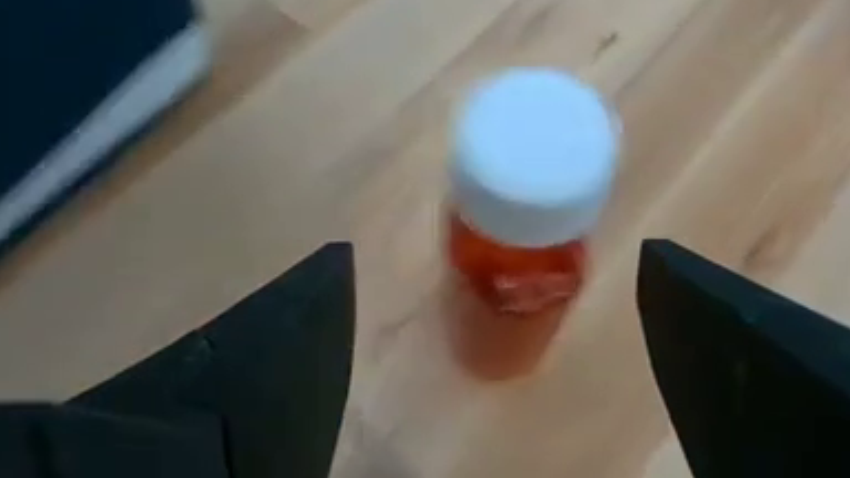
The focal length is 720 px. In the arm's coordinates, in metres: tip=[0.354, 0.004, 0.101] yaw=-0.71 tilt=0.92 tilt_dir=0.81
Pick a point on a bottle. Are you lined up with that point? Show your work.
Bottle: at (527, 213)
Where the gripper would land, going straight down: (454, 426)
Error right in the image ≈ 0.005 m
Error up in the image ≈ 0.015 m
Image right, in the arm's axes = (cos(yaw), sin(yaw)) = (cos(-0.71), sin(-0.71)) = (0.758, -0.652)
Image up, in the arm's axes = (-sin(yaw), cos(yaw)) = (0.652, 0.758)
Move = error right · image right + error up · image up = 0.005 · (0.758, -0.652) + 0.015 · (0.652, 0.758) = (0.014, 0.008) m
Goal = tip + move = (0.354, 0.004) + (0.014, 0.008) = (0.368, 0.012) m
Length of the move = √(0.014² + 0.008²) = 0.016 m
Lined up (within 0.02 m)? 0.016 < 0.02, so yes
